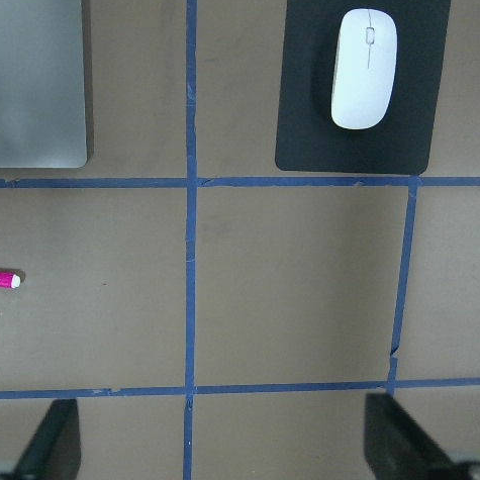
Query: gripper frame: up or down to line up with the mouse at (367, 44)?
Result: Up.
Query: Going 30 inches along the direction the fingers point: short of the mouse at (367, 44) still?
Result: No.
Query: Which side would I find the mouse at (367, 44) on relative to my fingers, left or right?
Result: Right.
